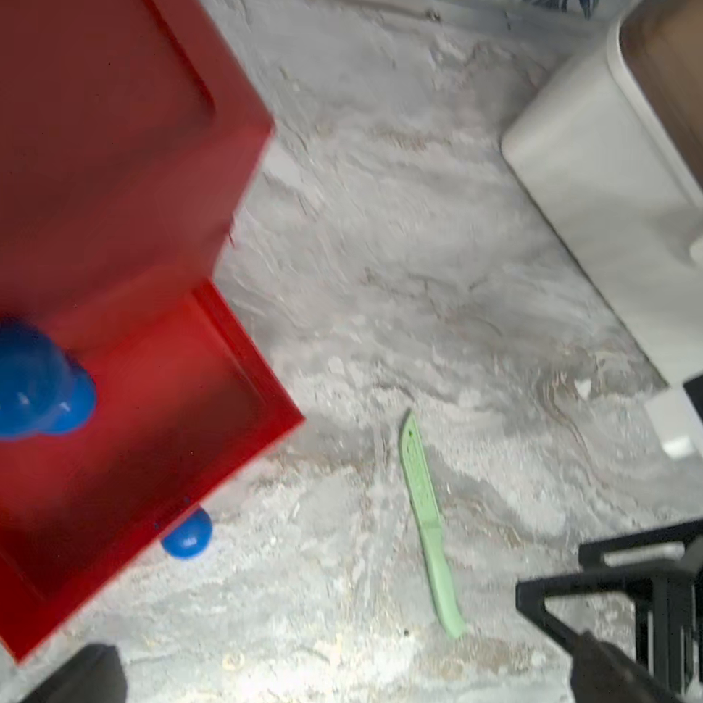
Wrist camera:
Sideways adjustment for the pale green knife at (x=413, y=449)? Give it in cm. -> right by 4.9 cm
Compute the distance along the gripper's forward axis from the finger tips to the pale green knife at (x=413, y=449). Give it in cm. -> around 26.8 cm
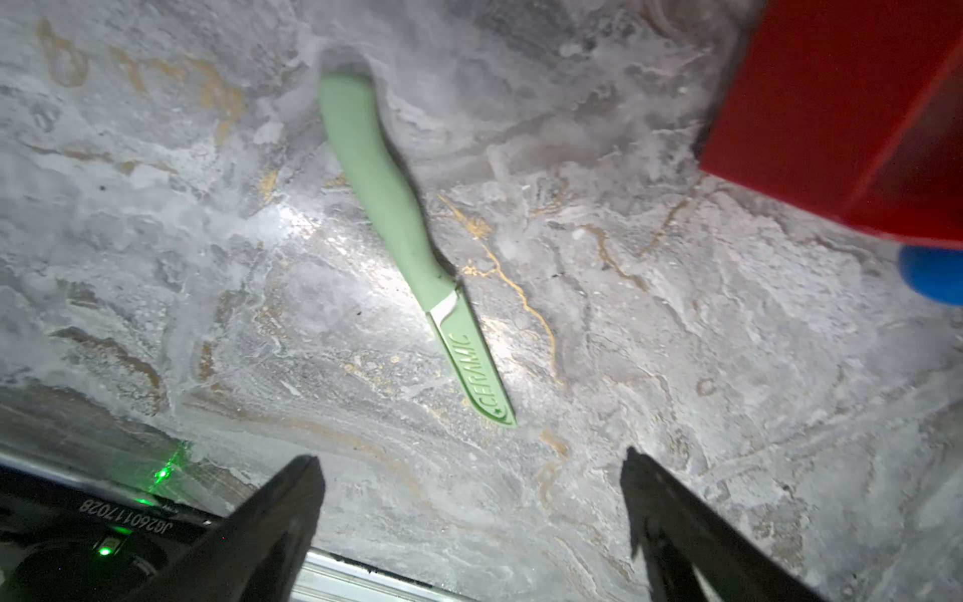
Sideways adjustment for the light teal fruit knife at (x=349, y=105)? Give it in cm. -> left by 4.3 cm
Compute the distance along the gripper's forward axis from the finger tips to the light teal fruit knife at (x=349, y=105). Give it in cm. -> around 6.7 cm
